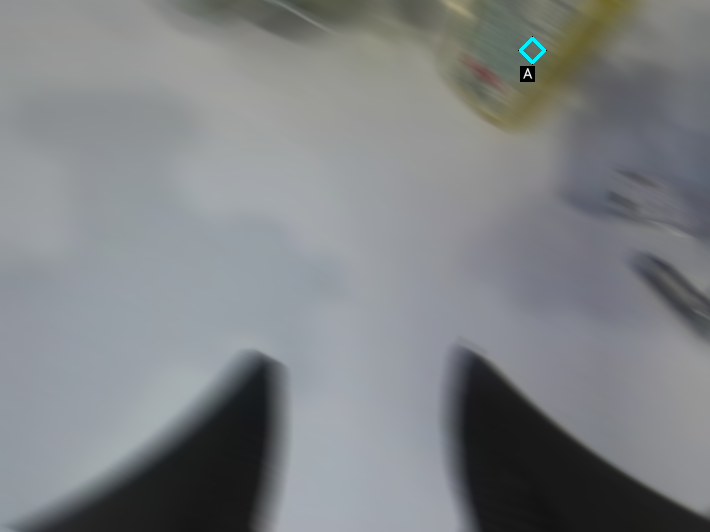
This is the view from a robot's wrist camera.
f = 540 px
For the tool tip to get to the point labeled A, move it 0.073m to the right, 0.067m up and 0.150m forward.
